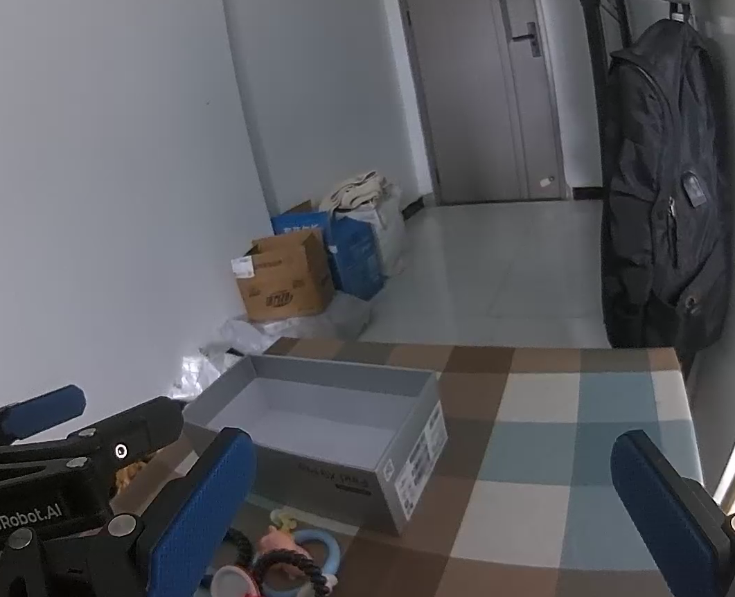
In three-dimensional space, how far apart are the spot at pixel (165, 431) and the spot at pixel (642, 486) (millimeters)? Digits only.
160
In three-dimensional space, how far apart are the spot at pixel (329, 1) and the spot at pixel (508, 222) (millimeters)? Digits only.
1500
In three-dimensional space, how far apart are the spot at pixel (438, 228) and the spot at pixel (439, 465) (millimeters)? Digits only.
2088
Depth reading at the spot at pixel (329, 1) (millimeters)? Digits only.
1748
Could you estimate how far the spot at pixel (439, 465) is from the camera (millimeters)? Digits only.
284
